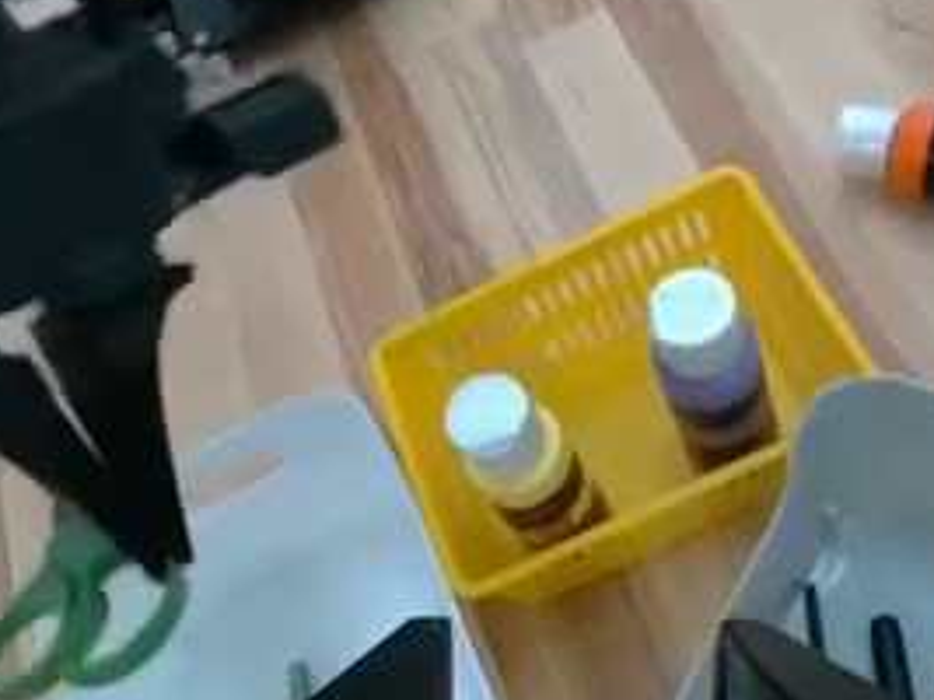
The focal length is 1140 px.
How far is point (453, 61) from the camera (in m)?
0.562
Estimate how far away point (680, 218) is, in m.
0.421
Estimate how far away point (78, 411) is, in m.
0.274
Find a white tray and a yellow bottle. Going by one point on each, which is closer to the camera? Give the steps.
White tray: pixel (313, 572), depth ≈ 45.8 cm
Yellow bottle: pixel (529, 477), depth ≈ 36.0 cm
Depths: 36.0 < 45.8
Closer: yellow bottle
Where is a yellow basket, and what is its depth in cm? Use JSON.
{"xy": [554, 327], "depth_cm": 44.4}
